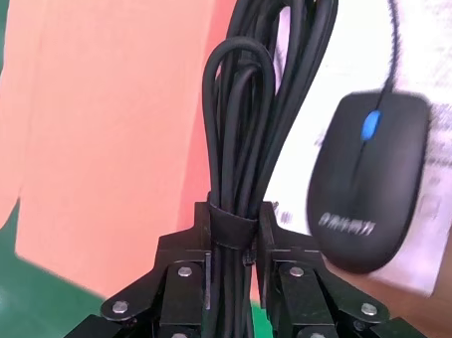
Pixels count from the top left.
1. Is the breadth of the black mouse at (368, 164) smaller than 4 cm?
no
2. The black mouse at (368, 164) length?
approximately 10.8 cm
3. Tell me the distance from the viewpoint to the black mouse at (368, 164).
approximately 25.4 cm
